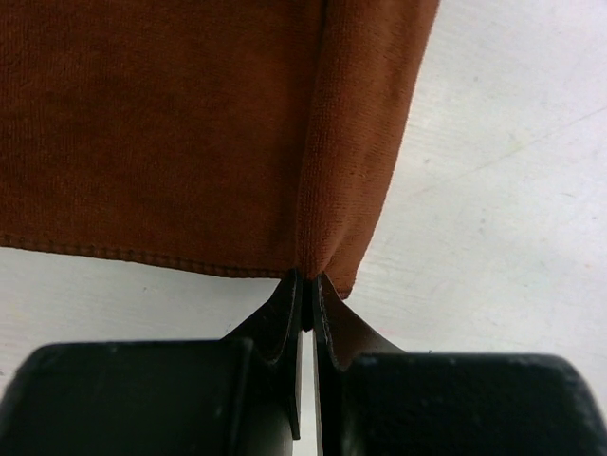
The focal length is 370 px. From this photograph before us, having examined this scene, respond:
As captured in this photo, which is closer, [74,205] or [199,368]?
[199,368]

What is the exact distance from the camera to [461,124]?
174 millimetres

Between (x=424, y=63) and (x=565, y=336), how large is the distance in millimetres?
179

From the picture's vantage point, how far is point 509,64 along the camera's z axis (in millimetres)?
170

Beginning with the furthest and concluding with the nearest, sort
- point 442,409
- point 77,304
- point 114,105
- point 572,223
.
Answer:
point 572,223, point 77,304, point 114,105, point 442,409

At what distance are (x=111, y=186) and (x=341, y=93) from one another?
101 millimetres

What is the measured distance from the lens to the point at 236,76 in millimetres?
149

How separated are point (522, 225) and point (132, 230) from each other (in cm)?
19.1

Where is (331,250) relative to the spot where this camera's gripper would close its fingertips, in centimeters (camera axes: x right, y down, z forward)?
(1.0, -1.1, 0.4)

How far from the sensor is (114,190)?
15.3cm

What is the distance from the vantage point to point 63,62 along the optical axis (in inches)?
5.41

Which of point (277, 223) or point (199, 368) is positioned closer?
point (199, 368)

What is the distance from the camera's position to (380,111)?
15.3cm

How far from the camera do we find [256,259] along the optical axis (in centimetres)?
17.0

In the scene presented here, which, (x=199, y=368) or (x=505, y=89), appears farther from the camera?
(x=505, y=89)

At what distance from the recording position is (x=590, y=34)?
0.173m

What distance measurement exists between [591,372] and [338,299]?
0.218 meters

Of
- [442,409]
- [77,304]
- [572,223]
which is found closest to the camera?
[442,409]

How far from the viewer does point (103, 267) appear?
16.5 centimetres

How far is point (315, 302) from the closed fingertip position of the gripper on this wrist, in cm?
4.1

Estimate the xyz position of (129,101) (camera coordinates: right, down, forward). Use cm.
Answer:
(-7.1, -5.2, 14.5)

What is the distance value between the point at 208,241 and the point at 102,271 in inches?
1.93

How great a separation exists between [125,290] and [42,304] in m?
0.036

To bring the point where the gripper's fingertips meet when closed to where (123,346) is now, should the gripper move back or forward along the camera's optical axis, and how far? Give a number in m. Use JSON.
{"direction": "back", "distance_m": 0.115}

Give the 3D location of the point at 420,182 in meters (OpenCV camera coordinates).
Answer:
(0.052, -0.024, 0.178)

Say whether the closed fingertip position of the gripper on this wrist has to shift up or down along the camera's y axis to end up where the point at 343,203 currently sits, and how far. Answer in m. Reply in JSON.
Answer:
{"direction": "up", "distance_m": 0.030}

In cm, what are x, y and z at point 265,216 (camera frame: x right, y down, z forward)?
(-2.0, -0.8, 16.6)
